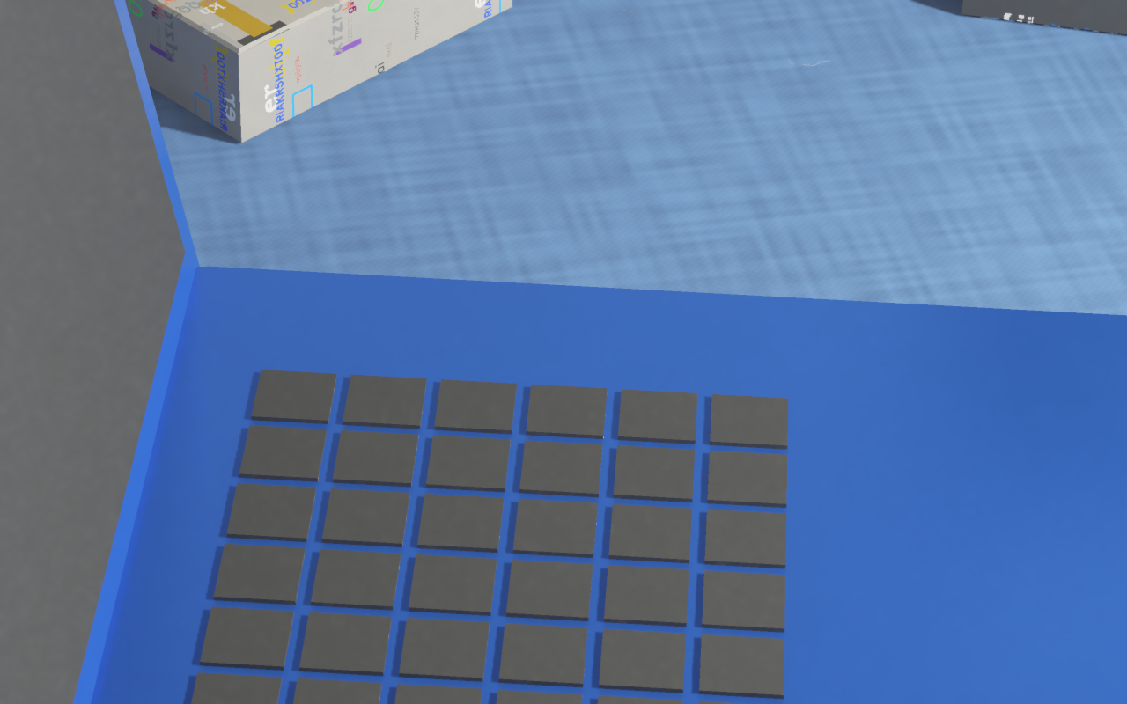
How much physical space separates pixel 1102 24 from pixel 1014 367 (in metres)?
0.159

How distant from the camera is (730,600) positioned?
700mm

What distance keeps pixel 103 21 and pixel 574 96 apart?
16.8 cm

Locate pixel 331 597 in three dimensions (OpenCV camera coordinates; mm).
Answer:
(-45, 48, 698)

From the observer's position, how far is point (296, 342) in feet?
2.511

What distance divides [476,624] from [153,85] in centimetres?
22.2

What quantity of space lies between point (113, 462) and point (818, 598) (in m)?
0.141

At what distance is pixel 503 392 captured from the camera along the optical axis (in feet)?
2.466

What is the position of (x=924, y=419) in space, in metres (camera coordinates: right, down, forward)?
(0.075, 0.014, 0.749)

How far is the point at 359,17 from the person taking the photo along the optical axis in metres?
0.857

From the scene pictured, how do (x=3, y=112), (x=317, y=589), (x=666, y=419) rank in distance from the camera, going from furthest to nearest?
(x=666, y=419) > (x=317, y=589) > (x=3, y=112)

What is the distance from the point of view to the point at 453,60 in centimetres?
87.8

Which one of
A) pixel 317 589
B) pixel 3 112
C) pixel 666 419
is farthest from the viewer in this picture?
pixel 666 419

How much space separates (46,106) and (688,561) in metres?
0.154

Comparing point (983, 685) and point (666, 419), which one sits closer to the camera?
point (983, 685)

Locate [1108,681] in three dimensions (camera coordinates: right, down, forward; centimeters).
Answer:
(10.4, 6.3, 68.5)

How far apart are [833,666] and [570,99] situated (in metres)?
0.222

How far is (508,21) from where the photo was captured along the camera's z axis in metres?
0.893

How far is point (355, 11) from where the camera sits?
2.803 feet

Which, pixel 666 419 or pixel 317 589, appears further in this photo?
pixel 666 419

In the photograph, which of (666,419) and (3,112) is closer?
(3,112)

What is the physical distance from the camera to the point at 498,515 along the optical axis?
71.9cm

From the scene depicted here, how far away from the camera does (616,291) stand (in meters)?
0.783
